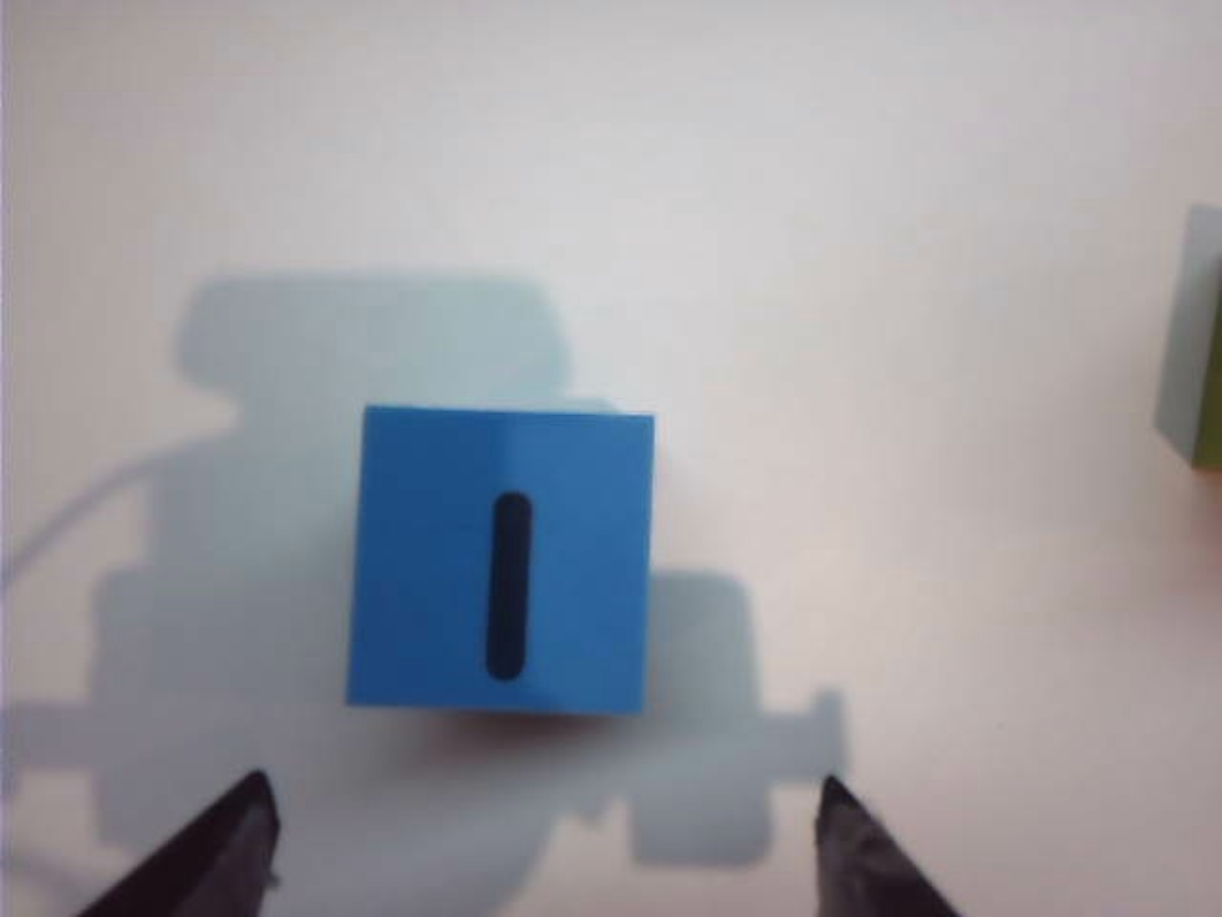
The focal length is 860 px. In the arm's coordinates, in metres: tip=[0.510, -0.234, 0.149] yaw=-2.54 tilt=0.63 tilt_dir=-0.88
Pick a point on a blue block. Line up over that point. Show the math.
Blue block: at (503, 530)
Where the gripper would land: (586, 729)
Error right in the image ≈ -0.015 m
Error up in the image ≈ 0.032 m
Image right, in the arm's axes = (cos(yaw), sin(yaw)) = (cos(-2.54), sin(-2.54)) = (-0.824, -0.566)
Image up, in the arm's axes = (-sin(yaw), cos(yaw)) = (0.566, -0.824)
Move = error right × image right + error up × image up = -0.015 × (-0.824, -0.566) + 0.032 × (0.566, -0.824) = (0.030, -0.018) m
New position = tip + move = (0.510, -0.234) + (0.030, -0.018) = (0.540, -0.252) m
Length of the move = √(0.030² + (-0.018)²) = 0.035 m
Lined up before moving (within 0.02 m)? 0.035 ≥ 0.02, so no
